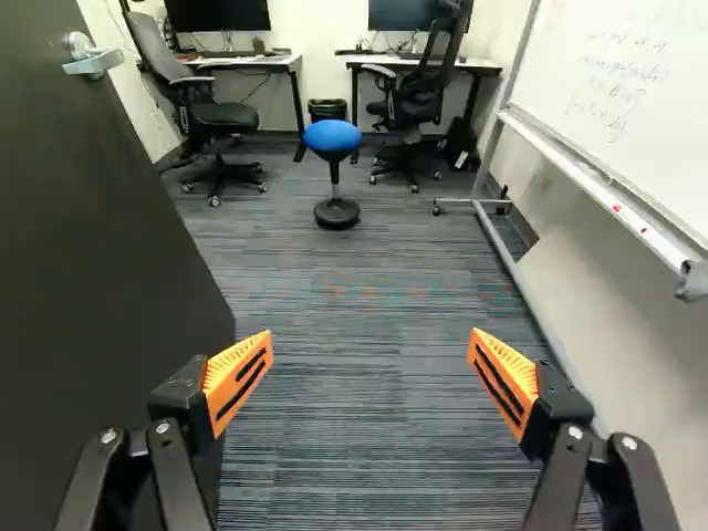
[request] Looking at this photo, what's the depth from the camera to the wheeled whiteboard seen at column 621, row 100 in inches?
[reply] About 30.6 inches.
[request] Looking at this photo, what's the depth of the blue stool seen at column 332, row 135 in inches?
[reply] About 55.3 inches.
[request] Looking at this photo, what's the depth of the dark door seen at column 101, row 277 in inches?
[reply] About 19.4 inches.
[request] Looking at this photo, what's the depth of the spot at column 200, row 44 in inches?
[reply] About 92.7 inches.
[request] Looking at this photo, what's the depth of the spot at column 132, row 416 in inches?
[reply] About 20.5 inches.
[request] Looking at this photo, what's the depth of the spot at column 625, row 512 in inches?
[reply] About 3.2 inches.
